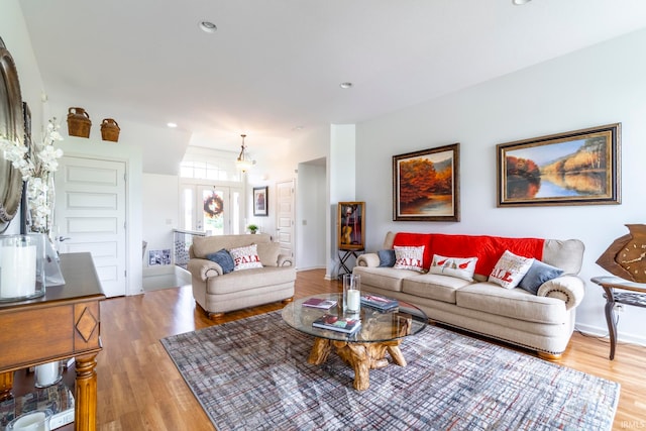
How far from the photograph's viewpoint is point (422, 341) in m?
2.66

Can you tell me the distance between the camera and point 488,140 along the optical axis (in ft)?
11.9

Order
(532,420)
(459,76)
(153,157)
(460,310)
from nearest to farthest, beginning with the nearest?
(532,420) → (460,310) → (459,76) → (153,157)

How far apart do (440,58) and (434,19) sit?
0.68 m

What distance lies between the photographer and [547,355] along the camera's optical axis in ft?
7.75

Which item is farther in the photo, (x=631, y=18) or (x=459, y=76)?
(x=459, y=76)

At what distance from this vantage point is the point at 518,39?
2719mm

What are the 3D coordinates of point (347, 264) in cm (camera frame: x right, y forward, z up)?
(46, 539, -93)

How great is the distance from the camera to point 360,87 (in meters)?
3.73

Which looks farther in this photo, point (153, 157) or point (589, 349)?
point (153, 157)

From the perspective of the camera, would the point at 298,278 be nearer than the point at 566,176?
No

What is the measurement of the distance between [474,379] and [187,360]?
86.5 inches

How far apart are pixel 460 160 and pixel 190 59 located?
348 cm

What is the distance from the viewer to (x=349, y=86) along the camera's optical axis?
145 inches

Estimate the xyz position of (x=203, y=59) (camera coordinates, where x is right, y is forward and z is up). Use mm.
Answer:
(-1250, 3006, 1635)

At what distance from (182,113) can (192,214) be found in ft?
11.8

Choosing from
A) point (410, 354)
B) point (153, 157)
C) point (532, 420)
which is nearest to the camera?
point (532, 420)

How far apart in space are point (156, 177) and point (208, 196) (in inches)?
51.9

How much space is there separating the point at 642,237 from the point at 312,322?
2.74m

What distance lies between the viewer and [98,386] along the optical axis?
77.7 inches

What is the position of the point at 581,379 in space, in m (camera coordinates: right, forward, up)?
(1.85, 2.05, -1.17)

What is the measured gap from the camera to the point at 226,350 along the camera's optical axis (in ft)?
8.18

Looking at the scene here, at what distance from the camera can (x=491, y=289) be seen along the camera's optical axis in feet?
8.96
